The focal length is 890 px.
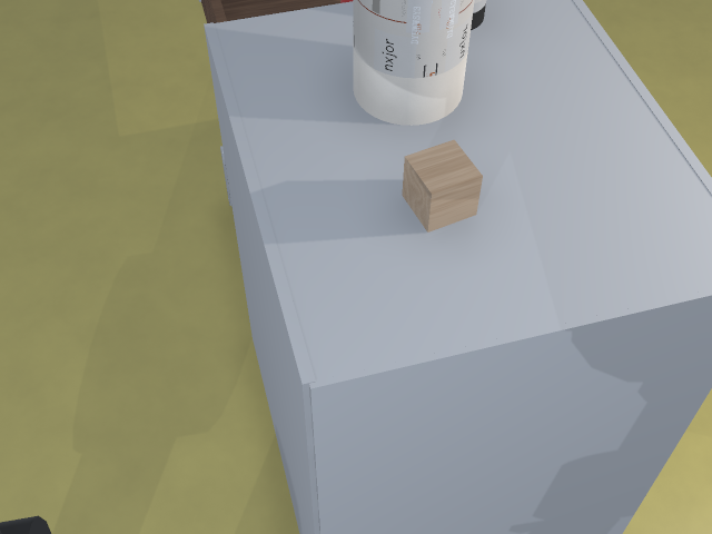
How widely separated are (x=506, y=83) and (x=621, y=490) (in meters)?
0.340

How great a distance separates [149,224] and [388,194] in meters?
0.601

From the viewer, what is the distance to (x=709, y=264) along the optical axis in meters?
0.520

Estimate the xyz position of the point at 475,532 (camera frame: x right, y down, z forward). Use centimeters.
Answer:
(9.4, 20.9, 70.1)

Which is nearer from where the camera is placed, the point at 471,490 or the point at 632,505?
the point at 471,490

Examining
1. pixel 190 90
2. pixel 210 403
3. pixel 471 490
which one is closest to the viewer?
pixel 471 490

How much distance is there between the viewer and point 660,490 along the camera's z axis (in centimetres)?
87.5

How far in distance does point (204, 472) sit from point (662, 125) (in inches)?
21.60

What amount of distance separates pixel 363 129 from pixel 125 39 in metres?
0.840

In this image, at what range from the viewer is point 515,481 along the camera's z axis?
64.1 cm

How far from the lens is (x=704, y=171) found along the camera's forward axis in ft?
1.858

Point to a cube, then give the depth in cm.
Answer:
[441,185], 51.2 cm

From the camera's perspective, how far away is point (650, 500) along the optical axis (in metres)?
0.868

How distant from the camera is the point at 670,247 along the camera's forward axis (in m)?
0.528

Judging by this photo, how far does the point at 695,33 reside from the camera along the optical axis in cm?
132.9

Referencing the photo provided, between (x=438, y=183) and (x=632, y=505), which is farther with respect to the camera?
(x=632, y=505)

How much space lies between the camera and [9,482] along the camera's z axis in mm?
877

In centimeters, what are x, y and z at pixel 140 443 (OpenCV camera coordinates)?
(-21.9, 17.9, 90.4)
